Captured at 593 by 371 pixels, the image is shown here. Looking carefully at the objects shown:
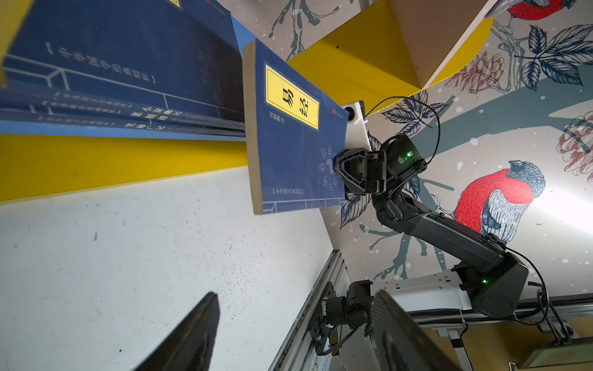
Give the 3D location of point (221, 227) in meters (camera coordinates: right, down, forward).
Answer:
(-0.131, 0.076, 0.369)

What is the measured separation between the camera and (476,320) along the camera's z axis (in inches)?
27.22

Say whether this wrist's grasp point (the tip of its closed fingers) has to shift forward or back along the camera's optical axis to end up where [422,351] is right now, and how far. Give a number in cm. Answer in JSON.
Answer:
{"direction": "back", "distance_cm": 3.2}

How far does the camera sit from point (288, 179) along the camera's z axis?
0.189 meters

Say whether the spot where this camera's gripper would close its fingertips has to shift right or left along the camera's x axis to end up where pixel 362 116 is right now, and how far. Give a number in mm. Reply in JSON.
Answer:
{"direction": "right", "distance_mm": 109}

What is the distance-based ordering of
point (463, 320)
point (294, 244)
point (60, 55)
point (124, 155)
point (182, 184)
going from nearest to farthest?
point (60, 55), point (124, 155), point (182, 184), point (294, 244), point (463, 320)

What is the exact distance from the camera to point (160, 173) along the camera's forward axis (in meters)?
0.290

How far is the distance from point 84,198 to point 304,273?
477 mm

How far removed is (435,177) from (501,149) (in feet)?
0.598

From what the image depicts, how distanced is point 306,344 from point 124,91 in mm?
542

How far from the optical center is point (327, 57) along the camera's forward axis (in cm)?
49.3

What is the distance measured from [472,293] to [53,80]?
60.8 centimetres

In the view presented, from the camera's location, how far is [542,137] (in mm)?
583

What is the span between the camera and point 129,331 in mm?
218

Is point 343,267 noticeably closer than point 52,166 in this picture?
No

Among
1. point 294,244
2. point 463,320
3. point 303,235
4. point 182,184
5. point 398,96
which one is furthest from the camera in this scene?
point 463,320

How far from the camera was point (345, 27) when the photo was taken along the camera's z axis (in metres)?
0.472

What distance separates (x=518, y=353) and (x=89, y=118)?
44.02 inches

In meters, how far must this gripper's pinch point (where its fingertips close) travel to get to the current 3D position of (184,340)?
0.045

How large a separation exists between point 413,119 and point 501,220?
396mm

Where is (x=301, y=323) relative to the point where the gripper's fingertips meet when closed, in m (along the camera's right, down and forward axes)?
(0.014, 0.255, 0.383)

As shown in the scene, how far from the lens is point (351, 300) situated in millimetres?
511

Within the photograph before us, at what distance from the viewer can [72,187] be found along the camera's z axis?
20.6 centimetres

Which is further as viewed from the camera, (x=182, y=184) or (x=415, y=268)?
(x=415, y=268)

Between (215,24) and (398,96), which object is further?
(398,96)

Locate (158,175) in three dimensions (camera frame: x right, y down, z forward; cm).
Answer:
(-18.9, -0.6, 28.6)

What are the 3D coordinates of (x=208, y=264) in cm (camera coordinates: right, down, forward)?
(-13.5, 12.1, 32.3)
